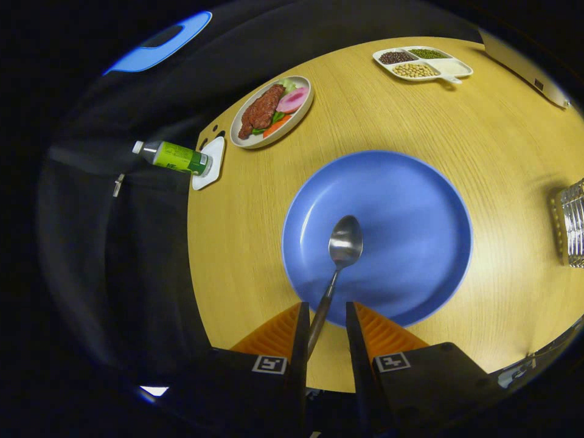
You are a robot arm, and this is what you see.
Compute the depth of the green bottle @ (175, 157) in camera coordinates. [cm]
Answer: I'd estimate 38.6cm.
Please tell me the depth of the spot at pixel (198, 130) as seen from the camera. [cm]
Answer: Estimated at 63.0cm.
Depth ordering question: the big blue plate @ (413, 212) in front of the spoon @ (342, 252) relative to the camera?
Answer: yes
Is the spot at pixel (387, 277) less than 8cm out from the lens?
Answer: no
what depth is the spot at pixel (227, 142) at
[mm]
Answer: Roughly 458mm.
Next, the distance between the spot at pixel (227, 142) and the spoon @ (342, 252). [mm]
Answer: Estimated: 428mm.
